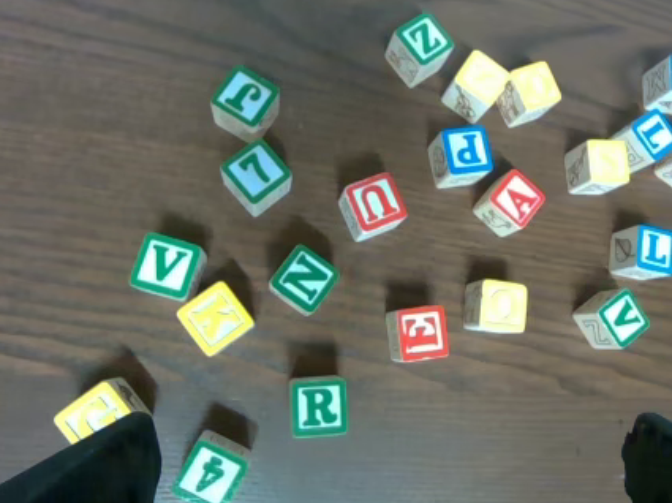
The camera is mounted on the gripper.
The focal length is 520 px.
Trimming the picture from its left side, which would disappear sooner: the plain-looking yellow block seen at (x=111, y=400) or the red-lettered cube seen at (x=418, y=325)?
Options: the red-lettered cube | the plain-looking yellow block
the plain-looking yellow block
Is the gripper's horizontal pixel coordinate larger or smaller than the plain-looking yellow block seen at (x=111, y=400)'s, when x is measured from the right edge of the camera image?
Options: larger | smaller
smaller
